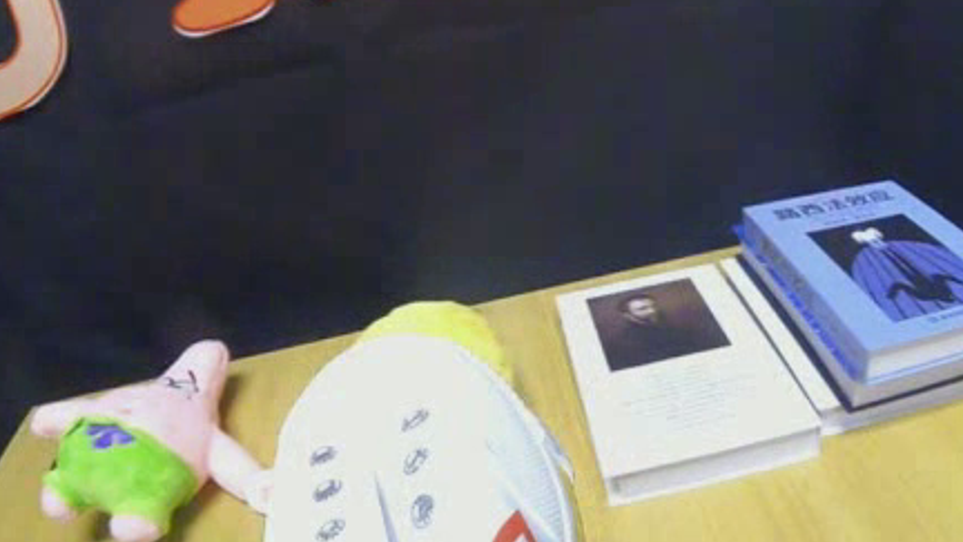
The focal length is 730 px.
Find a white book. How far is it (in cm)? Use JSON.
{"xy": [696, 407], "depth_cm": 52.1}
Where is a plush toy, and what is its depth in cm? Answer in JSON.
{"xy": [141, 440], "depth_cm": 51.4}
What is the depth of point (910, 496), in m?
0.449
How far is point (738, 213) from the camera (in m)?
0.863
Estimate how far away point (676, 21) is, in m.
0.724
